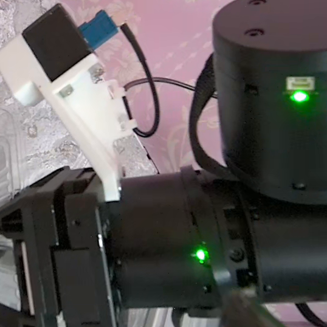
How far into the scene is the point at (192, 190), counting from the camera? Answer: 19.9 cm
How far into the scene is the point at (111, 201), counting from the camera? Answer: 20.0 cm
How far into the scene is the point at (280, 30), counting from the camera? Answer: 15.2 cm
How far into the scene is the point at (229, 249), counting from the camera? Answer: 19.1 cm
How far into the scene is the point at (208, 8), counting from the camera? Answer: 50.3 cm
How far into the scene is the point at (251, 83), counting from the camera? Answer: 15.1 cm
